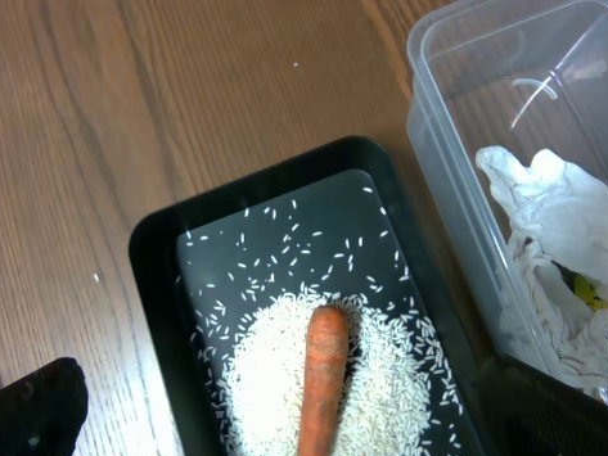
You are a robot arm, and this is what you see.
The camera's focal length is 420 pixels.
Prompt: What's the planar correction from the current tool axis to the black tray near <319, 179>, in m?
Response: Right 0.031 m and down 0.029 m

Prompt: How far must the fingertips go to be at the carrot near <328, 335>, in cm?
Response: 17.7 cm

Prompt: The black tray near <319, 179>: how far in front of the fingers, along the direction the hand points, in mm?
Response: 224 mm

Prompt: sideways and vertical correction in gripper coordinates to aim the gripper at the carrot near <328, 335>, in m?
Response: Right 0.032 m and down 0.104 m

